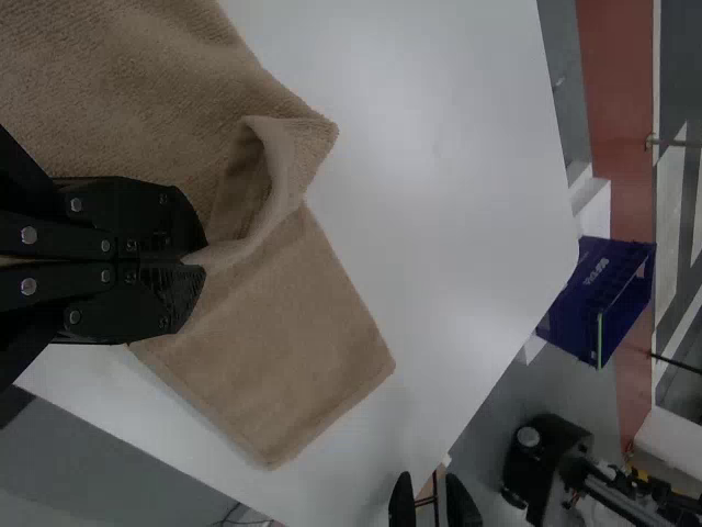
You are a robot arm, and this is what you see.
The z-distance from the camera to the spot at pixel (677, 204) is 381.9 cm.
From the lens, the spot at pixel (267, 390) is about 38.6 cm away.
As the crow flies, the spot at pixel (114, 52) to the spot at pixel (59, 81) is 3.4 cm.
As far as I can tell, the spot at pixel (59, 81) is 23.8 cm from the camera.
The range from the camera to the spot at pixel (225, 93) is 28.3 cm.
The spot at pixel (497, 481) appears at a camera distance of 296.2 cm.
The distance between the camera and the spot at pixel (567, 93) comes out to 213.4 cm.
The spot at pixel (114, 52) is at a depth of 24.6 cm.
